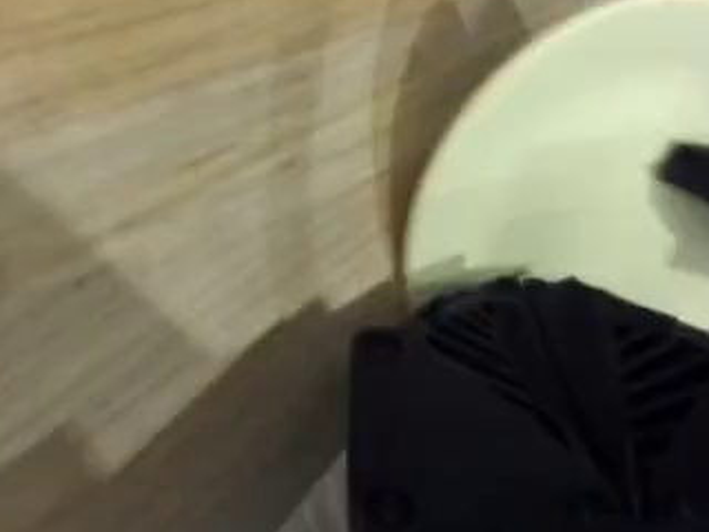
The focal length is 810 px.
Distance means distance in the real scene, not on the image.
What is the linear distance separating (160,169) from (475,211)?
0.082 metres

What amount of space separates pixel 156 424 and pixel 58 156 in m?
0.048

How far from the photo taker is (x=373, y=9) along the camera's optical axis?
0.168m

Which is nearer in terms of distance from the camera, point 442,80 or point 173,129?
point 173,129

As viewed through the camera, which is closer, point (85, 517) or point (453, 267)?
point (85, 517)

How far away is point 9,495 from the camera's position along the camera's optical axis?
0.111 metres

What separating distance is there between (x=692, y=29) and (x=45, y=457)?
163mm

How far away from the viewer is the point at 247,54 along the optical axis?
0.138 m

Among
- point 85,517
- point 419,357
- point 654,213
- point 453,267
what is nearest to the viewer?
point 85,517

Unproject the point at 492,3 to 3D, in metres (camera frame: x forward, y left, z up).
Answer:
(0.214, -0.037, 0.070)

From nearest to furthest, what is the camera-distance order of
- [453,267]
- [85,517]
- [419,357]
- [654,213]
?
[85,517]
[419,357]
[453,267]
[654,213]

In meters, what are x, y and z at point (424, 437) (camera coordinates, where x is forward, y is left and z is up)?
(0.141, -0.012, -0.030)

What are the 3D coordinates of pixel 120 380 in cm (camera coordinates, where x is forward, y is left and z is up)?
(12.5, 3.6, -1.8)

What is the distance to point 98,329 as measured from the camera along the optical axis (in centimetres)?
12.0

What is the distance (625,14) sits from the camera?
0.180 metres

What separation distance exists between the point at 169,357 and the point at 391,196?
0.194ft

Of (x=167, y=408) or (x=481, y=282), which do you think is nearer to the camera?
(x=167, y=408)

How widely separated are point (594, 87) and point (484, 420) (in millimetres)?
85

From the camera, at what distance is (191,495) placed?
0.142 metres

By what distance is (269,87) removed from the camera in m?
0.144

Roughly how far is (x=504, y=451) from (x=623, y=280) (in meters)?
0.091

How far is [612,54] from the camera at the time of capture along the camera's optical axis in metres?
0.183

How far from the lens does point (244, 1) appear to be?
136 millimetres
